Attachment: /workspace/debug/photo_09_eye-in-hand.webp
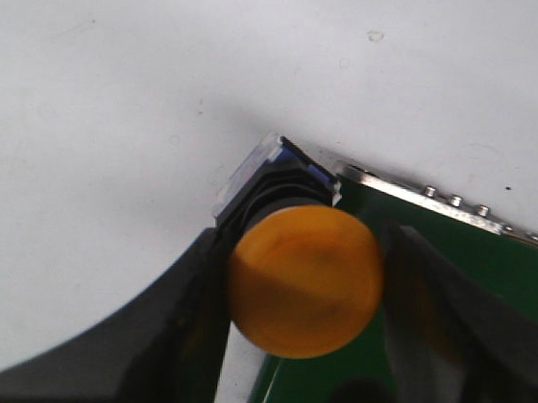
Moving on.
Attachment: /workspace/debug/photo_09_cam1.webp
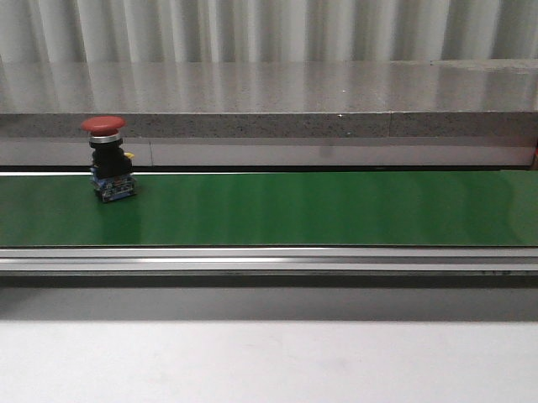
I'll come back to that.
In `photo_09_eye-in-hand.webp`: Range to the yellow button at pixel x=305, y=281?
108 mm
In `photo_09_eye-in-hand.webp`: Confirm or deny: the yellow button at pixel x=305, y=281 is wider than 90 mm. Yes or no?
no
